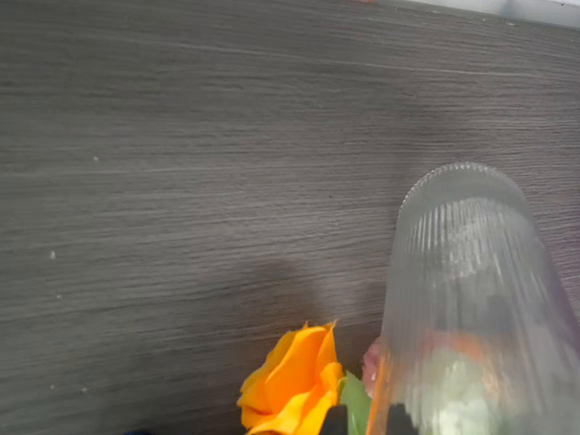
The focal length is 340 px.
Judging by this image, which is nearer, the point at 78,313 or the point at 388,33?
the point at 78,313

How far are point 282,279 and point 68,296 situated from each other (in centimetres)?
11.9

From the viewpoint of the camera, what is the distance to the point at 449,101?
249 millimetres

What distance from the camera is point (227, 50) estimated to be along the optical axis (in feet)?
0.784

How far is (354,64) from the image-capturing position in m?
0.245

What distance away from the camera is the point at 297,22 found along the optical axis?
0.244 metres

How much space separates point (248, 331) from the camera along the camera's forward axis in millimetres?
225

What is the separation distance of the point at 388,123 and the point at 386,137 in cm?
1.0

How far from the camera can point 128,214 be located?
226 millimetres

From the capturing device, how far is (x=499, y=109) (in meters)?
0.251

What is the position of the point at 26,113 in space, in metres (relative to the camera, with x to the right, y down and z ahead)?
(-0.140, -0.052, 0.227)

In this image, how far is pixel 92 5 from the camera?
23.4 centimetres

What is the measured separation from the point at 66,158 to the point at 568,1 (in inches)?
16.37

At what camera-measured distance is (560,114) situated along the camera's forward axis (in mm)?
256

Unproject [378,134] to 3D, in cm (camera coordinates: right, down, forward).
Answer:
(6.7, -5.7, 24.2)

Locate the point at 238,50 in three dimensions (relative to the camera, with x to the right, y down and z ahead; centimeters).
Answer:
(-3.0, -10.1, 23.9)

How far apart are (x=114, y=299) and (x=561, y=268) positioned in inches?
13.17

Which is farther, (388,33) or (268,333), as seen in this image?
(388,33)

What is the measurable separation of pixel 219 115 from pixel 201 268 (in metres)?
0.092

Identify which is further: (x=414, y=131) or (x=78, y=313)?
(x=414, y=131)

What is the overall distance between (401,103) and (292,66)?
0.082 m
